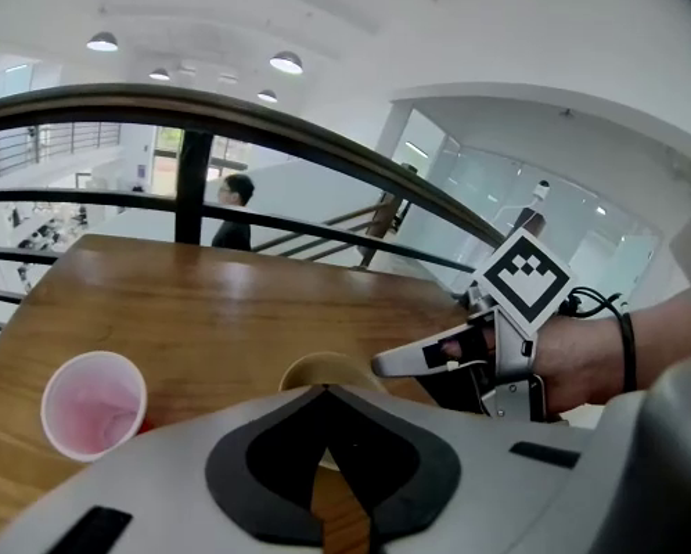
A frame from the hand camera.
Operator: Locate a dark railing and estimate the distance from the camera (meters). If something is missing from the image, reply 'NOT_FOUND'.
Robot: (194, 180), 0.352m
Operator: does the spot at pixel (274, 171) exceed 1.1m in distance from the camera
Return a boolean.
Robot: True
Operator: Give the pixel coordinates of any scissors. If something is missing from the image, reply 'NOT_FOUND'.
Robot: NOT_FOUND
Operator: What's the depth to the spot at pixel (287, 89)?
Robot: The spot at pixel (287, 89) sits about 4.478m away.
